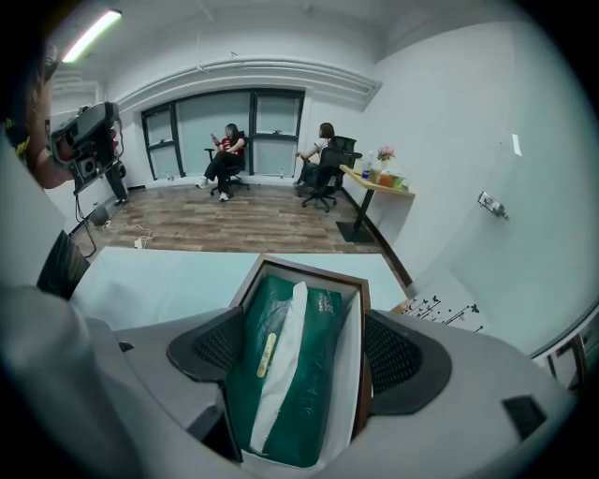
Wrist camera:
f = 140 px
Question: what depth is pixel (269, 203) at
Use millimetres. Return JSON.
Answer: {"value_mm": 2050}

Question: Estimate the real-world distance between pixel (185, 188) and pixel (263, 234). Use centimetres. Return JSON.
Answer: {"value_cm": 217.0}

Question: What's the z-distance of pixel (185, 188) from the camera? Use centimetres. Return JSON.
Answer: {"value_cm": 219.7}

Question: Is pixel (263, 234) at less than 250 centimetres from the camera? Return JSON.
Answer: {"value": true}

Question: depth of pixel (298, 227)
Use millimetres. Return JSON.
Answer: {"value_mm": 1674}

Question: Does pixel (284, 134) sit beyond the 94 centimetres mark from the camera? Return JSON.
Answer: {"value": true}

